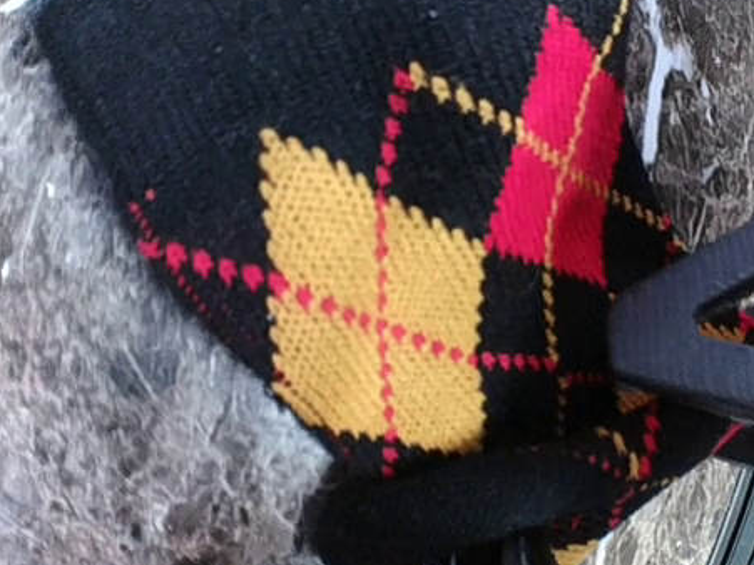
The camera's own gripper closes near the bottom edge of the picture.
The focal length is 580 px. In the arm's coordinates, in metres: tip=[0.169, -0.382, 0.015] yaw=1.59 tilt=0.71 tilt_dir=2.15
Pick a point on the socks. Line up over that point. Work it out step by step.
Socks: pixel (361, 142)
Spot straight below the gripper: (476, 543)
Error right in the image ≈ -0.020 m
Error up in the image ≈ 0.065 m
Image right, in the arm's axes = (cos(yaw), sin(yaw)) = (cos(1.59), sin(1.59)) = (-0.019, 1.000)
Image up, in the arm's axes = (-sin(yaw), cos(yaw)) = (-1.000, -0.019)
Move = error right × image right + error up × image up = -0.020 × (-0.019, 1.000) + 0.065 × (-1.000, -0.019) = (-0.065, -0.021) m
New position = tip + move = (0.169, -0.382) + (-0.065, -0.021) = (0.104, -0.403) m
Length of the move = √((-0.065)² + (-0.021)²) = 0.068 m
Lined up already (within 0.02 m)? 0.068 ≥ 0.02, so no
